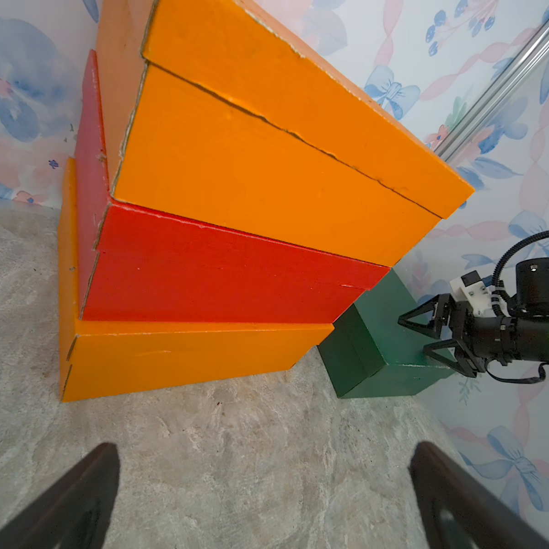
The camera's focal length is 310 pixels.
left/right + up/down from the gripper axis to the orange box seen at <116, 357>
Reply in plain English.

To line the gripper up with the orange box seen at <116, 357> in its own frame, it should move 143 mm to the left and 105 mm down.

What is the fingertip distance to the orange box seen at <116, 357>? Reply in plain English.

The orange box seen at <116, 357> lies roughly 244 mm from the fingertips.

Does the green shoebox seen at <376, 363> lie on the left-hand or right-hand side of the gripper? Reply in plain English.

Relative to the end effector, the green shoebox seen at <376, 363> falls on the right.

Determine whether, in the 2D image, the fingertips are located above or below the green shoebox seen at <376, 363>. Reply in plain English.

In the 2D image, the fingertips are below the green shoebox seen at <376, 363>.

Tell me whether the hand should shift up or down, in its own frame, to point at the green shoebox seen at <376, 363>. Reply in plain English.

In the gripper's frame, the vertical direction toward the green shoebox seen at <376, 363> is down.

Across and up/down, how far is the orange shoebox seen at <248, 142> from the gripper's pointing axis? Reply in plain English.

The alignment correction needed for the orange shoebox seen at <248, 142> in the gripper's frame is 12 mm to the left and 73 mm up.

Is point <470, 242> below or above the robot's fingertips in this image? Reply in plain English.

Point <470, 242> appears above the robot's fingertips in the image.

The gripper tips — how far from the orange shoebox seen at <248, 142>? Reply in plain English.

The gap between the jaw tips and the orange shoebox seen at <248, 142> is about 164 mm.

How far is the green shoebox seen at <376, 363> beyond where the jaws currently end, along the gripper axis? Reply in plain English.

Ignoring sideways offset, the green shoebox seen at <376, 363> is ahead of the fingertips along the gripper's axis by 320 mm.

